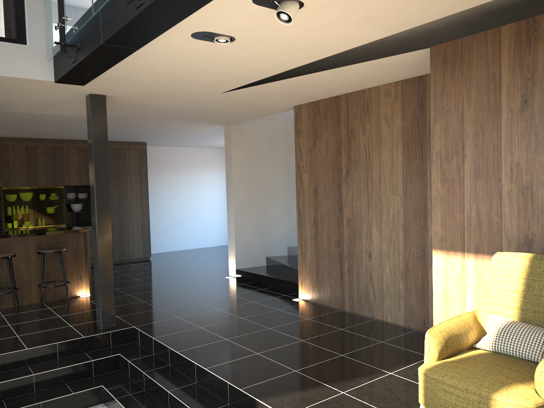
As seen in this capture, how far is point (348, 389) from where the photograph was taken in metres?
3.66

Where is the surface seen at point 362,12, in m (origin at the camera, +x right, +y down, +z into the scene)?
(0.58, -1.28, 3.04)

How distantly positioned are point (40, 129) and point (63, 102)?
9.19 ft

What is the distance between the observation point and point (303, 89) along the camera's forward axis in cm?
541

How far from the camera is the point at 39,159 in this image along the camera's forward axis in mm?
9441

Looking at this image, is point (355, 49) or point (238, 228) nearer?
point (355, 49)

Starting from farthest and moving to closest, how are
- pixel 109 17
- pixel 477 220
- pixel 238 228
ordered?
1. pixel 238 228
2. pixel 477 220
3. pixel 109 17

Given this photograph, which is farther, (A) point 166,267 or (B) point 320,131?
(A) point 166,267

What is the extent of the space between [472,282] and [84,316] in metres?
4.69

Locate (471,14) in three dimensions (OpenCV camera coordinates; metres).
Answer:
(1.71, -1.68, 4.03)

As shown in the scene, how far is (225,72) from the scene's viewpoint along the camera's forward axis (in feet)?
14.8

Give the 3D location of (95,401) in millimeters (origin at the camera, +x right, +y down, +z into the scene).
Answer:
(-1765, 1913, 4707)

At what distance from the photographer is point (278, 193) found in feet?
28.3

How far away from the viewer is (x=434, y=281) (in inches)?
155

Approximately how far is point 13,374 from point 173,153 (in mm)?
8114

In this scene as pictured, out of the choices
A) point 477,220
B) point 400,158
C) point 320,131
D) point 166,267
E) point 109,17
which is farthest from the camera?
point 166,267

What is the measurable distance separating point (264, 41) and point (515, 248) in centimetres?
239

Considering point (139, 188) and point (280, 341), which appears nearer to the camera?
point (280, 341)

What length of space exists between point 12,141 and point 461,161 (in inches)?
337

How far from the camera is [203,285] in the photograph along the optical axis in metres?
7.79

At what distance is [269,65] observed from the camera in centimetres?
430

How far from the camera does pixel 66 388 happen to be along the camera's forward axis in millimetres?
4708

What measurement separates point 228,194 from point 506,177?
554 centimetres
